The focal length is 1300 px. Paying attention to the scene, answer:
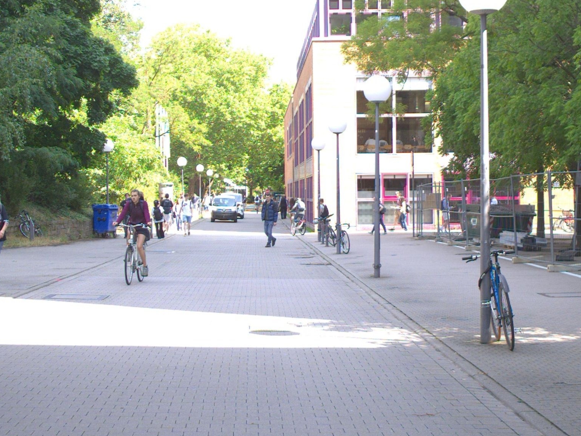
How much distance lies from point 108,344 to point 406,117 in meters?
49.5

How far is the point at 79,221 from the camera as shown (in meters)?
48.9

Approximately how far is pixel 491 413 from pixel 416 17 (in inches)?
1646

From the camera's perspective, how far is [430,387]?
432 inches

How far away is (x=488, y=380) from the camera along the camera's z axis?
1149 centimetres

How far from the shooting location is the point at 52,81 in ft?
121

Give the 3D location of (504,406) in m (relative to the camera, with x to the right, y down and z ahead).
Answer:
(1.65, 1.45, 10.08)

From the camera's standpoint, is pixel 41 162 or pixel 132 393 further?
pixel 41 162

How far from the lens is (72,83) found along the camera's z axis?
43144mm

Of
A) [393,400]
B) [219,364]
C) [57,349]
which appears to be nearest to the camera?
[393,400]

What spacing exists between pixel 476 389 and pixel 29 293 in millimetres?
11380

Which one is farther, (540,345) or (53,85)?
(53,85)

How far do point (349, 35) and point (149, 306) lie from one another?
44.8 metres

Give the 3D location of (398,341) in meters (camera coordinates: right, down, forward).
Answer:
(1.20, 1.37, 14.47)

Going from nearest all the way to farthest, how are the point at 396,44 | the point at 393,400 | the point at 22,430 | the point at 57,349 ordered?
the point at 22,430 < the point at 393,400 < the point at 57,349 < the point at 396,44

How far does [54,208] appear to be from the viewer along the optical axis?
48314mm

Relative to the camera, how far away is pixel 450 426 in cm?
915

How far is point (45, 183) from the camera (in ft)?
147

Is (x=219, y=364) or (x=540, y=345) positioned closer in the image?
(x=219, y=364)

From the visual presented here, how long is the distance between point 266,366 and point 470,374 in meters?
1.93

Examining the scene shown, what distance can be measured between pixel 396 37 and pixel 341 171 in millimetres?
14179

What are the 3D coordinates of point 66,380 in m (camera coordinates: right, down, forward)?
(-1.95, 1.40, 11.30)

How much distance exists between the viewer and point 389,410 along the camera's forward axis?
9.74m
